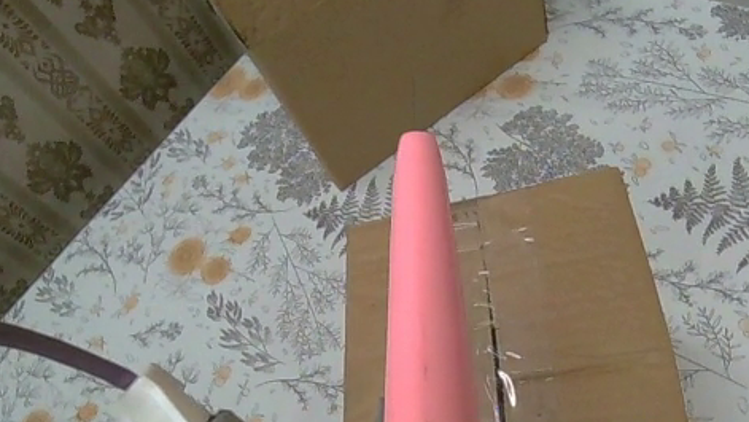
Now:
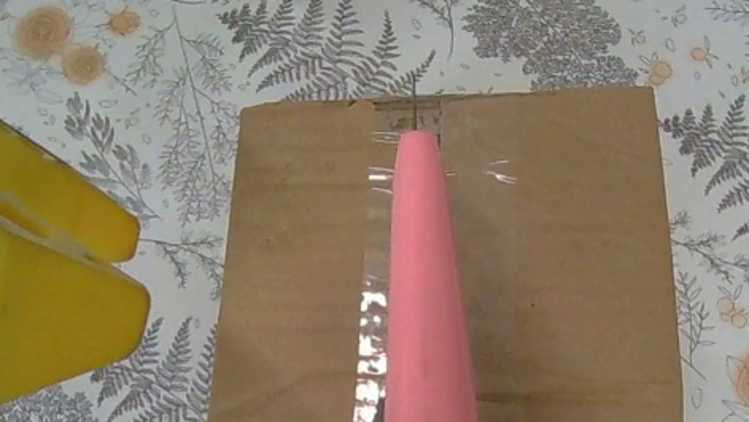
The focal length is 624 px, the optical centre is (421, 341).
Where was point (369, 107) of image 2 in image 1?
hidden
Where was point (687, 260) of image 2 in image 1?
[703, 297]
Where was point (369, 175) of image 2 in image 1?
hidden
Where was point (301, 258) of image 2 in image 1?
[382, 324]
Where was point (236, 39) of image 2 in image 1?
[319, 225]
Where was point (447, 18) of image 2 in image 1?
[469, 172]
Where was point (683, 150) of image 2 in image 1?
[675, 216]
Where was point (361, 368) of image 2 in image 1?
hidden
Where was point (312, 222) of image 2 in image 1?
[385, 300]
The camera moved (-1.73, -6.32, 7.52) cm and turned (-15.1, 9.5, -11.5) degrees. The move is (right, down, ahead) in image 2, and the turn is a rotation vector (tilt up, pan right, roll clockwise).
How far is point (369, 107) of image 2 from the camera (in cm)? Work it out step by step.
Same point in image 1: hidden, so can't triangulate
Estimated depth ≈ 19.9 cm
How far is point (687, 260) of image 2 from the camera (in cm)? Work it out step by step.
Same point in image 1: (703, 297)
Lens distortion: small
Corrected for the turn = (703, 297) rotated by (15.1, -9.5, 11.5) degrees = (614, 181)
Parallax in y = 181 - 260 = -79 px
Pixels from centre = 181 - 341 = -160 px
Depth = (focal length * move down - pixels from centre * move ahead) / parallax = (624 * (-6.32) - (-160) * 7.52) / (-79) = (-3943.68 - (-1203.2)) / (-79) = -2740.48 / (-79) = 34.7 cm
